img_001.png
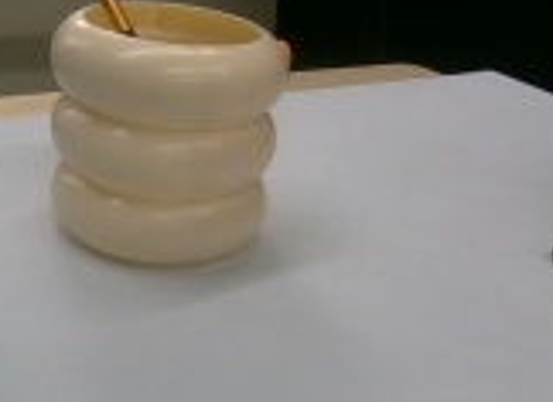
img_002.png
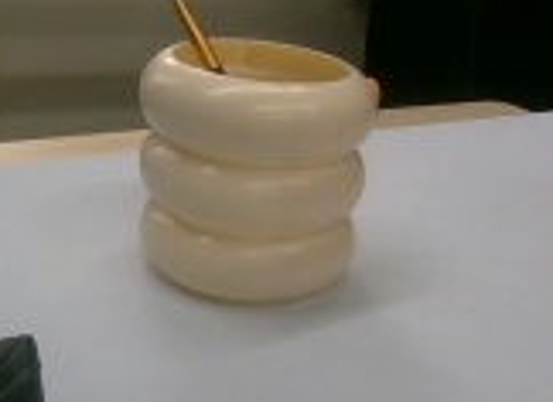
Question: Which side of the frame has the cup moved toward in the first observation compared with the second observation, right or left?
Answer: Left.

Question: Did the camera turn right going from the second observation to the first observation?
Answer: Yes.

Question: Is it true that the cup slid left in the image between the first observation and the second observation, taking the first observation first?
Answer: No.

